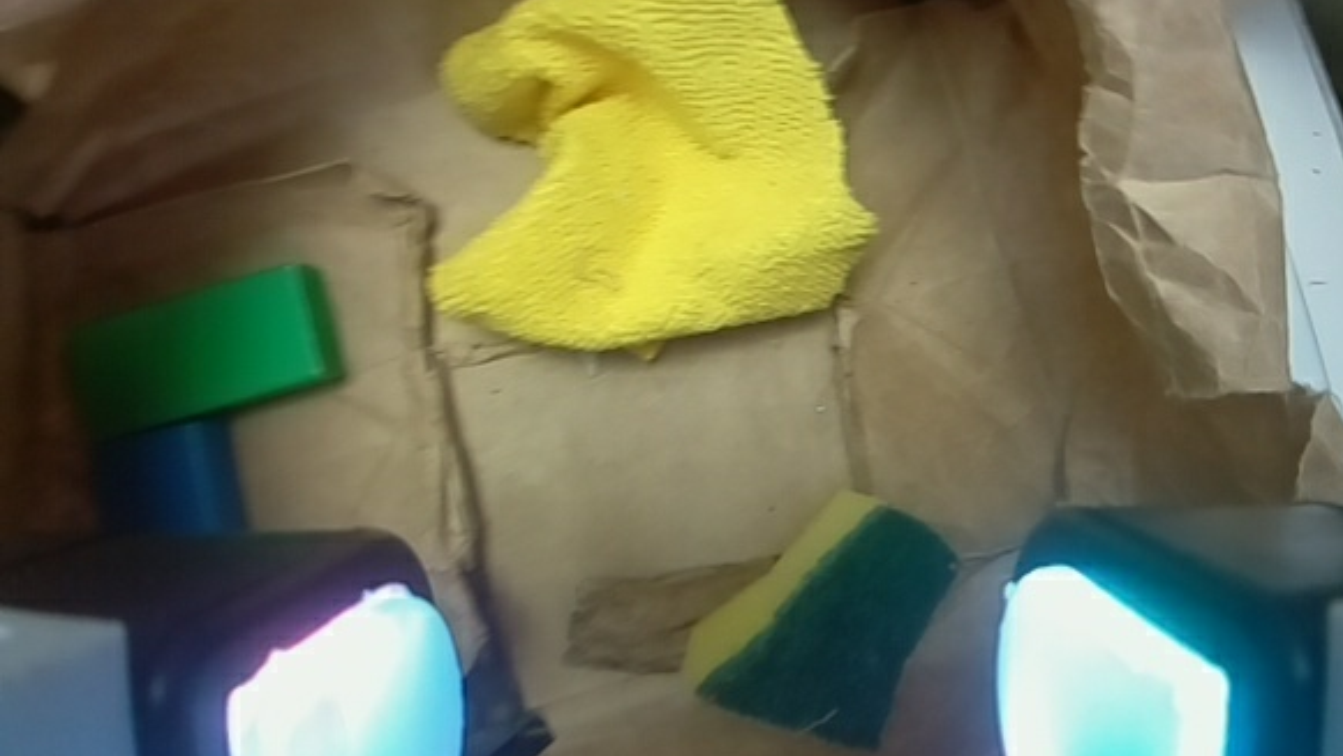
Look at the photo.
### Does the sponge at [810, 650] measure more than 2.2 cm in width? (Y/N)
Y.

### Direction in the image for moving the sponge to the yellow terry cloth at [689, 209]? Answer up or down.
Up.

